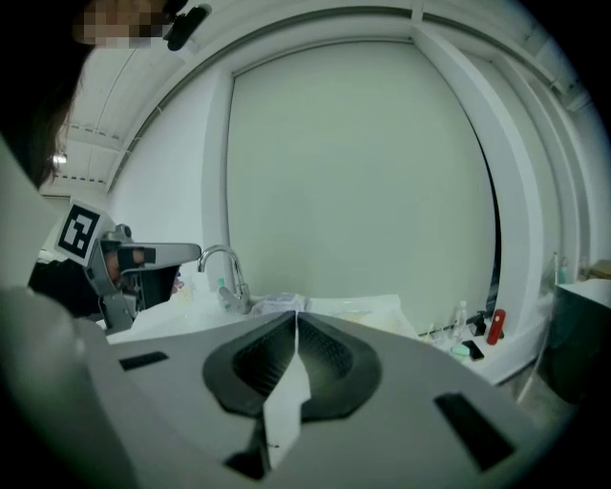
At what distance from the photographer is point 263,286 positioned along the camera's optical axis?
0.726 meters

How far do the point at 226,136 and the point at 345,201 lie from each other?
0.862 metres

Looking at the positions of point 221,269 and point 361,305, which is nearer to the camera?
point 361,305

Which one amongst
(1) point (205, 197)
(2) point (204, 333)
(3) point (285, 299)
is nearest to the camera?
(2) point (204, 333)

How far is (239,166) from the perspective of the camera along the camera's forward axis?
28.64 inches

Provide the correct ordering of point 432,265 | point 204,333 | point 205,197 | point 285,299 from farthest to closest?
point 205,197 > point 432,265 > point 285,299 > point 204,333

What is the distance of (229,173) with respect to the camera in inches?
29.22

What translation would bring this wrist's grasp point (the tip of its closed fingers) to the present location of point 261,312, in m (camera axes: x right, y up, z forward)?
(-0.111, -0.148, 0.280)

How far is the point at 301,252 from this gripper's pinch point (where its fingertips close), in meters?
0.565

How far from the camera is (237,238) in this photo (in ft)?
2.453

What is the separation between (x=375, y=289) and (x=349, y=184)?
49.4 cm

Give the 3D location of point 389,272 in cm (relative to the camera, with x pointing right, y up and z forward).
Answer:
(39.4, -13.1, 58.8)

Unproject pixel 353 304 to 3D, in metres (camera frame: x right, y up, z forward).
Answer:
(0.162, -0.190, 0.418)

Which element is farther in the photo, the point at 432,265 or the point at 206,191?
the point at 206,191

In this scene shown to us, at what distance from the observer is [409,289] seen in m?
0.570

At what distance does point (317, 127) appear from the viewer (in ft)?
2.007

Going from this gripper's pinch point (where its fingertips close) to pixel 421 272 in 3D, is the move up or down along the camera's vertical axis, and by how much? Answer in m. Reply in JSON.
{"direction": "down", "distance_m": 0.081}

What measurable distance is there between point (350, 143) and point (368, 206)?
1.041ft

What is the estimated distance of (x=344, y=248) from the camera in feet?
2.051

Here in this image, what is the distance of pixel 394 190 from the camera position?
554 millimetres

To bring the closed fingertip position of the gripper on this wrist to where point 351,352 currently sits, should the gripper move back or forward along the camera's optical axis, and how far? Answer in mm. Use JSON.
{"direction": "back", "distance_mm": 49}

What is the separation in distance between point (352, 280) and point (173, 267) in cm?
63.6

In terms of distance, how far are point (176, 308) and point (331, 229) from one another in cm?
80.9

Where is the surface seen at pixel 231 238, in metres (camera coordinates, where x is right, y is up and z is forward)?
(-0.390, 0.030, 0.753)

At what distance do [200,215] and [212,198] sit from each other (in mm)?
125

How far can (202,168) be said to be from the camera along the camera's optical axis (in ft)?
1.981

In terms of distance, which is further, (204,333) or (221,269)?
(221,269)
